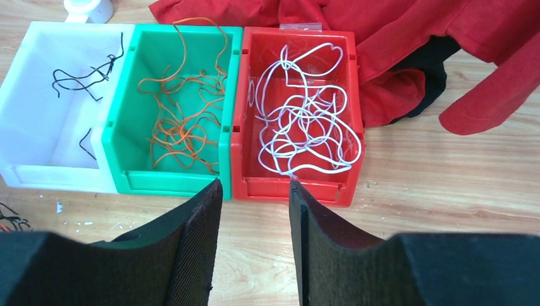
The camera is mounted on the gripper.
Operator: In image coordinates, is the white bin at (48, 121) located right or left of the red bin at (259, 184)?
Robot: left
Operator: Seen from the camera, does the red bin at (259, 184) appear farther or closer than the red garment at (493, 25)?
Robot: farther
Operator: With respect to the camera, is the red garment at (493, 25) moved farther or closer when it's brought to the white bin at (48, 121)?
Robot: farther
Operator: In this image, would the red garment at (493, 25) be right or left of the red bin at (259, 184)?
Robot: right
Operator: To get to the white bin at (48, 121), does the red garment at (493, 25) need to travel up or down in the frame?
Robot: down
